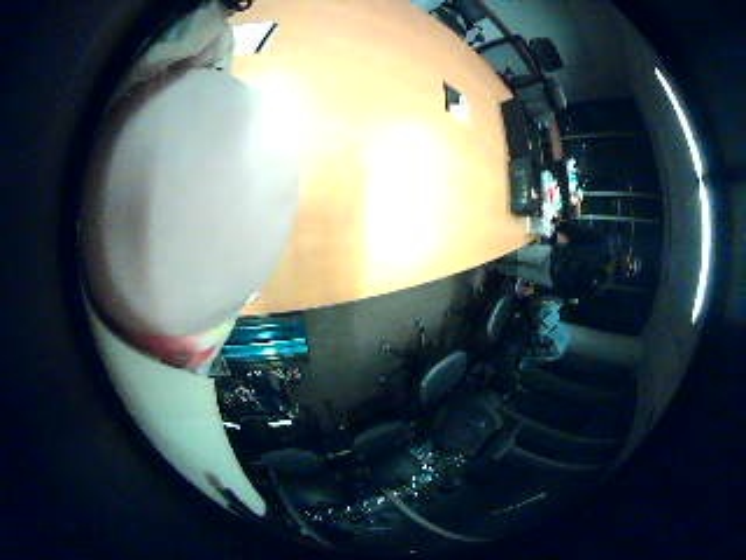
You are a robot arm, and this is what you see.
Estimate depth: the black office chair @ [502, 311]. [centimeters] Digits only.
155.1
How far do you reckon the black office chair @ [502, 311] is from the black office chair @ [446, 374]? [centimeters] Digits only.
91.1
